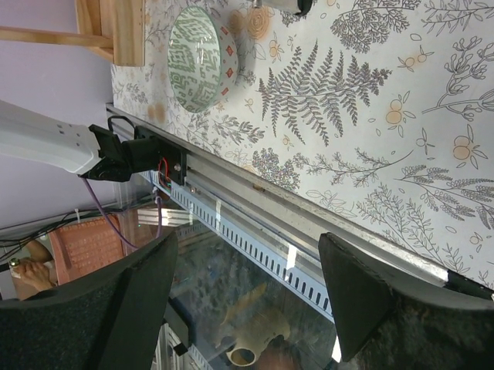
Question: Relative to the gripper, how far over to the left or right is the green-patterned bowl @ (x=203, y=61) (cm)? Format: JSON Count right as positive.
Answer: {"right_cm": -6.3}

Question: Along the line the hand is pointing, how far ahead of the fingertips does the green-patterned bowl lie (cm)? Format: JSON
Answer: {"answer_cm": 31.3}

